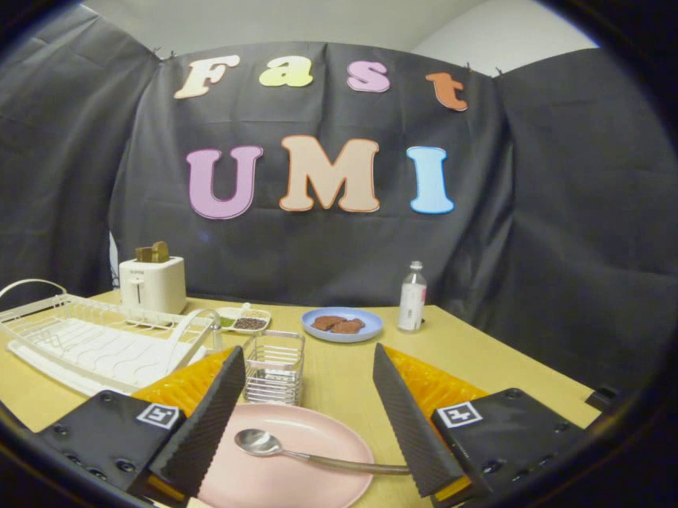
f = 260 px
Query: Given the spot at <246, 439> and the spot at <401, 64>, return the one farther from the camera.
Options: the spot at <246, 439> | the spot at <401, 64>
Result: the spot at <401, 64>
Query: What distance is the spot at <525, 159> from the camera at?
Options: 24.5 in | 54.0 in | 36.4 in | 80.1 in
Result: 36.4 in
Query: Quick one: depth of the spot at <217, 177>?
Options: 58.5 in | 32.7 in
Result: 32.7 in
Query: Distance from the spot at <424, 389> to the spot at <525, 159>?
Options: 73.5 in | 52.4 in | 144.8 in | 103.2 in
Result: 52.4 in
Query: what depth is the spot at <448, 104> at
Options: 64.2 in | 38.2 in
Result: 38.2 in
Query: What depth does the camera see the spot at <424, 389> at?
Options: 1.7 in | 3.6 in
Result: 3.6 in
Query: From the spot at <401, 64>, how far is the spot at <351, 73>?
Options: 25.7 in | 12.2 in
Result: 12.2 in
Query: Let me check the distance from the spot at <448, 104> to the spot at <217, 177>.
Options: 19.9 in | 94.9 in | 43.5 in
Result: 43.5 in
